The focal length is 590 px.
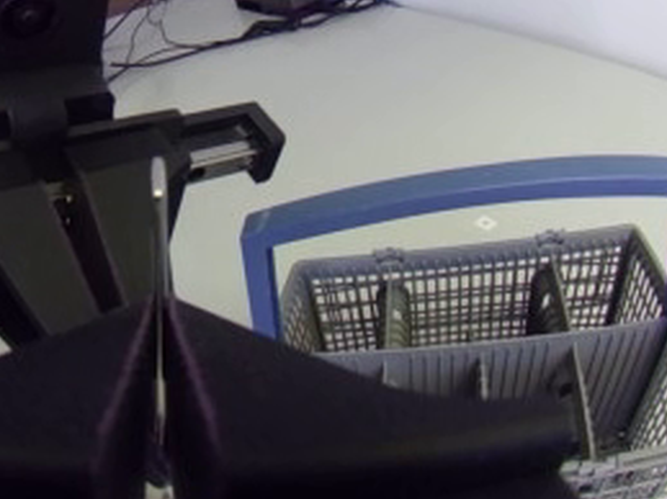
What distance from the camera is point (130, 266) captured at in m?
0.132

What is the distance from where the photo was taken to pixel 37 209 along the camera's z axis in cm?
12.5

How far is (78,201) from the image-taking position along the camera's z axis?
0.137m

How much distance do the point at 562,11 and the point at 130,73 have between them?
80.3 centimetres

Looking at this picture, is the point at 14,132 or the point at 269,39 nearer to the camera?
the point at 14,132

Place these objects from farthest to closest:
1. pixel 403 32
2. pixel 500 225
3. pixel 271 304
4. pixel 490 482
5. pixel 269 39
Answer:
pixel 269 39 > pixel 403 32 > pixel 500 225 > pixel 271 304 > pixel 490 482

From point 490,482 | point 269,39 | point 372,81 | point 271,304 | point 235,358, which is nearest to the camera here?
point 490,482

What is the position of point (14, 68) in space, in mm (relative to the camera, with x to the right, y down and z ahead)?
(-83, -48, 133)

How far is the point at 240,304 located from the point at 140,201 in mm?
380

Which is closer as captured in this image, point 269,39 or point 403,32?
point 403,32

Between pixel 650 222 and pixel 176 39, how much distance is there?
3.335 feet

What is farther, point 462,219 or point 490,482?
point 462,219

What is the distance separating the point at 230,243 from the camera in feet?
1.920

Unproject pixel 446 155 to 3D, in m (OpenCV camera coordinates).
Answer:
(0.128, -0.099, 0.637)

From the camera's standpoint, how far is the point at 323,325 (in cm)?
38.9

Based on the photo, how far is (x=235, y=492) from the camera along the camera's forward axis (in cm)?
4.1

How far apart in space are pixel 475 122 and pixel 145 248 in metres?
0.603

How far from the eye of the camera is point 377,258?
0.354 m

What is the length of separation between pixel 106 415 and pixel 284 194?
59.2cm

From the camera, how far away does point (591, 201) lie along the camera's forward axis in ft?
1.736

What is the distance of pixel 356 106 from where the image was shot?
30.00 inches

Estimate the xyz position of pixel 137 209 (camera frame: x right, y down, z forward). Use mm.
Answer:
(-48, -9, 138)

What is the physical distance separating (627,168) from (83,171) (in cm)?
20.2
